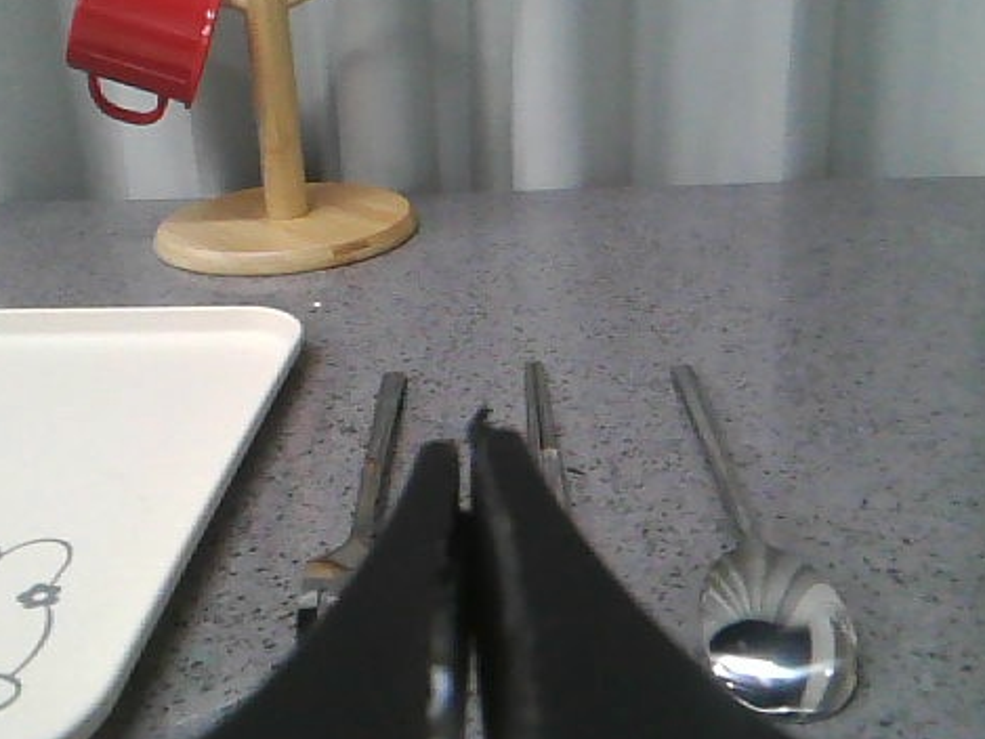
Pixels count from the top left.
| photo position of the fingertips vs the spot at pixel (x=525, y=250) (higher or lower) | lower |
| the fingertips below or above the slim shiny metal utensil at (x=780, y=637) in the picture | above |
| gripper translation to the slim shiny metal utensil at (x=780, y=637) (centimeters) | 7.5 to the right, 11.0 down, 10.4 forward |
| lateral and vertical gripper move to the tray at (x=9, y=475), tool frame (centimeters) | 15.6 to the left, 13.2 down |
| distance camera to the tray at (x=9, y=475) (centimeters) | 35.5 |
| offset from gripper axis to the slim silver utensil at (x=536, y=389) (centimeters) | 2.7 to the right, 12.8 down |
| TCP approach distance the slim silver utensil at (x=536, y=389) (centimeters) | 25.6 |
